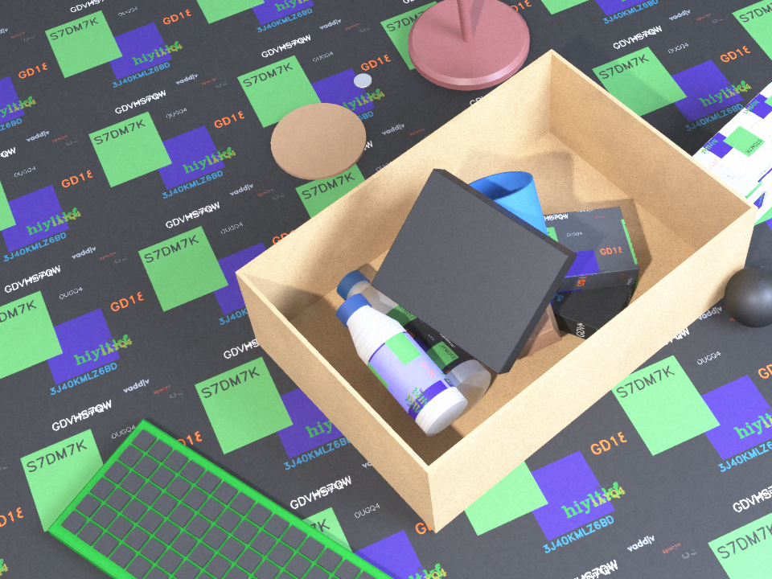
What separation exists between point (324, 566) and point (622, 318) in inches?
12.83

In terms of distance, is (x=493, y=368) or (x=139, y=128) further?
(x=139, y=128)

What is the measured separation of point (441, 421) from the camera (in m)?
1.154

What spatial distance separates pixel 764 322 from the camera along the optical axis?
48.33 inches

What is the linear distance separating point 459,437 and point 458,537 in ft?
0.309

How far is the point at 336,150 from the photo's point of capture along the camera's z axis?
141.1 centimetres

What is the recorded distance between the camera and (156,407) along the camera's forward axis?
126.5 centimetres

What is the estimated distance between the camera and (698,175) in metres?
1.225

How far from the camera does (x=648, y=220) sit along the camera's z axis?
4.367 feet

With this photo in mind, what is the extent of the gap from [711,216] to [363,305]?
33.3 centimetres

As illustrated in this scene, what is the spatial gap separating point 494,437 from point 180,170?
49.1 cm

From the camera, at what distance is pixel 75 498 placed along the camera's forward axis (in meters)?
1.205

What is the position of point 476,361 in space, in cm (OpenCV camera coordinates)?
(8.0, 6.4, 120.6)

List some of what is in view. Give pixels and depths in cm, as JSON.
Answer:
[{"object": "bottle", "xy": [402, 366], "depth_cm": 115.3}, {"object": "box", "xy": [473, 270], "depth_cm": 114.5}]

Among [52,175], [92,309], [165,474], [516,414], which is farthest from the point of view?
[52,175]

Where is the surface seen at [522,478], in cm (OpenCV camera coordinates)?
(12.0, 16.6, 119.5)

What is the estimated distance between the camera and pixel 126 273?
1.352 meters

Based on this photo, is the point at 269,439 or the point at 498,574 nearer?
the point at 498,574
